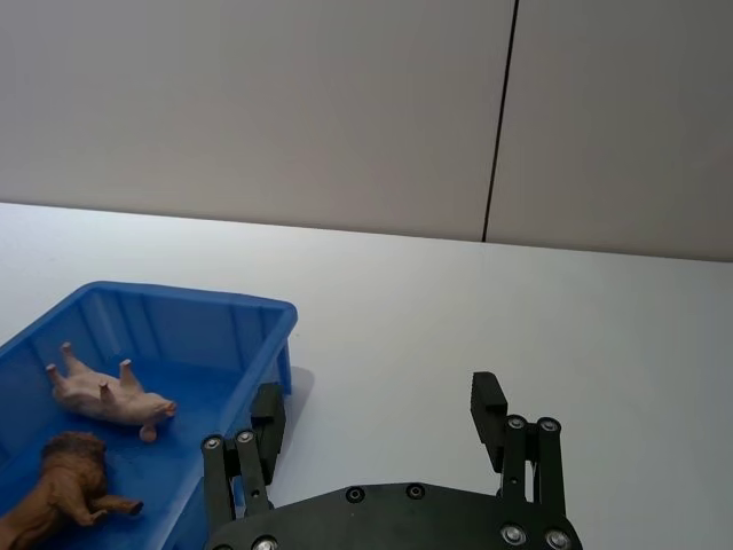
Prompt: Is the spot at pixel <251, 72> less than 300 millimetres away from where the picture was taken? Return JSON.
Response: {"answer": false}

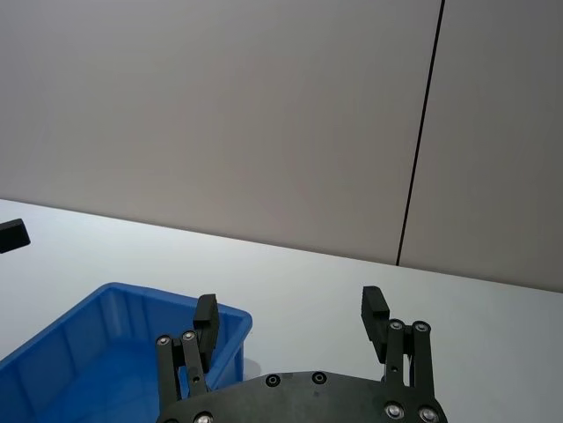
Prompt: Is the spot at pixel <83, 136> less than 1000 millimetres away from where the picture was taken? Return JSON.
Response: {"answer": true}

